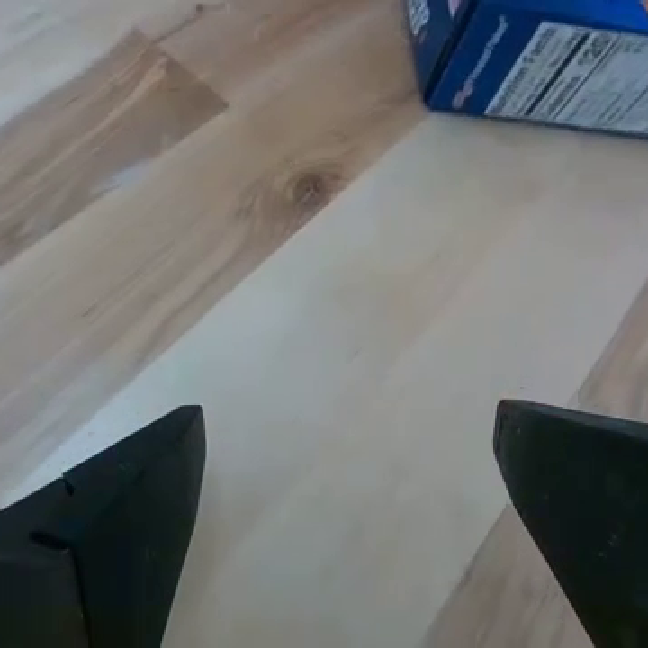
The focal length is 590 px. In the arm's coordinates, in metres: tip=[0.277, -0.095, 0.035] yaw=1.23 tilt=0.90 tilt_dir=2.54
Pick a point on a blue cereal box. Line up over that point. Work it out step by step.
Blue cereal box: pixel (647, 69)
Spot straight below the gripper: (295, 476)
Gap right in the image ≈ 0.099 m
Gap up in the image ≈ 0.121 m
Image right, in the arm's axes = (cos(yaw), sin(yaw)) = (cos(1.23), sin(1.23)) = (0.334, 0.942)
Image up, in the arm's axes = (-sin(yaw), cos(yaw)) = (-0.942, 0.334)
Move = gap right × image right + gap up × image up = 0.099 × (0.334, 0.942) + 0.121 × (-0.942, 0.334) = (-0.081, 0.134) m
New position = tip + move = (0.277, -0.095) + (-0.081, 0.134) = (0.196, 0.039) m
Distance to move = √((-0.081)² + 0.134²) = 0.157 m
Lined up to begin with (within 0.02 m)? 0.157 ≥ 0.02, so no
